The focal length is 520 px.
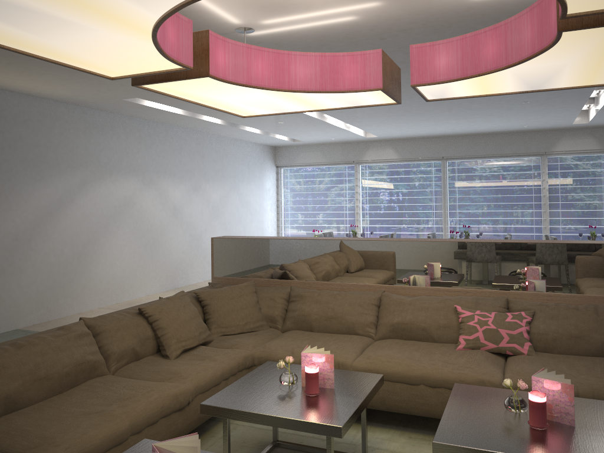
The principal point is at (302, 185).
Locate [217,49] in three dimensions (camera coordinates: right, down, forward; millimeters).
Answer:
(-412, -668, 2556)

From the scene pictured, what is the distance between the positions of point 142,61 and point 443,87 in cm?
157

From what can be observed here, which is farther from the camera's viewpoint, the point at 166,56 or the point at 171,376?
the point at 171,376

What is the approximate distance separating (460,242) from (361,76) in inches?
55.6

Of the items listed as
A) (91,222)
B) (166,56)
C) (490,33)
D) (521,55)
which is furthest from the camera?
(91,222)

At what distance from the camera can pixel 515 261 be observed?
3.41 meters

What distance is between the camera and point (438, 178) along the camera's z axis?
10.1 m

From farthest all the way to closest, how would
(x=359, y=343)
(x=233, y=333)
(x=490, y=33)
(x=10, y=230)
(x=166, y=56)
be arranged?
1. (x=10, y=230)
2. (x=233, y=333)
3. (x=359, y=343)
4. (x=490, y=33)
5. (x=166, y=56)

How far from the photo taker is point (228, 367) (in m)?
2.96

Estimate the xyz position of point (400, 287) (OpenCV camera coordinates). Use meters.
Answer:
(0.70, 0.72, 3.70)

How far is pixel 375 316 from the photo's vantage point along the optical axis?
137 inches

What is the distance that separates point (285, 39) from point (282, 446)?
2.70m

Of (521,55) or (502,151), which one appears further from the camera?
(502,151)

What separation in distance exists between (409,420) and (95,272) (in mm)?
4728

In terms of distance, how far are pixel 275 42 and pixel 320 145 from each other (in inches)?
275

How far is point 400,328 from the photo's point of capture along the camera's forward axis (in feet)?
10.9

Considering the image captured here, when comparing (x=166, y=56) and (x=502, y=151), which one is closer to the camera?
(x=166, y=56)

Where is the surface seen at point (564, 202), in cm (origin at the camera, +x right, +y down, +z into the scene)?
(464, 29, 924)

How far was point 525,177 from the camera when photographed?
9501mm

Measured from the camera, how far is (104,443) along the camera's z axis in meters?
2.08

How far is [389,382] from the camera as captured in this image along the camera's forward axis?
287 cm

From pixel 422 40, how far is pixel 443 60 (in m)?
1.36

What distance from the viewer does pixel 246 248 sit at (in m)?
4.20
